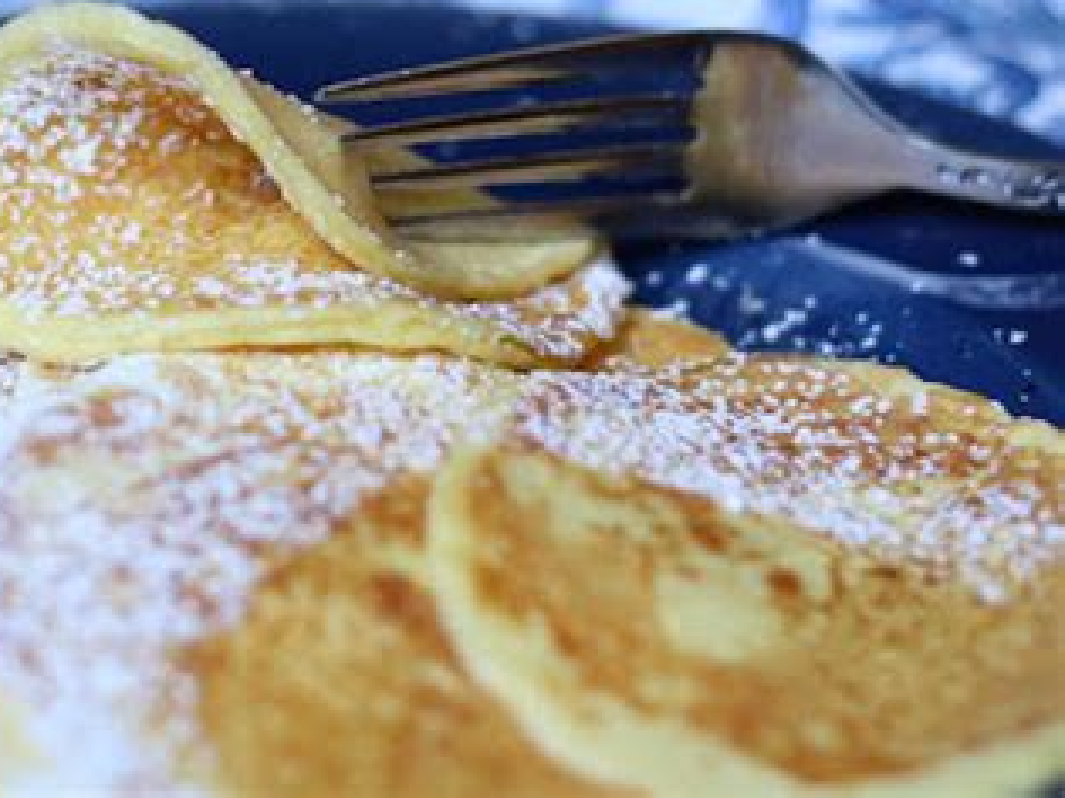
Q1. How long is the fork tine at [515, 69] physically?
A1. 1.8 inches

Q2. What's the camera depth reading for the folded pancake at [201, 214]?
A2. 13.5 inches

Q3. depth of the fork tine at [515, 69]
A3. 13.9 inches

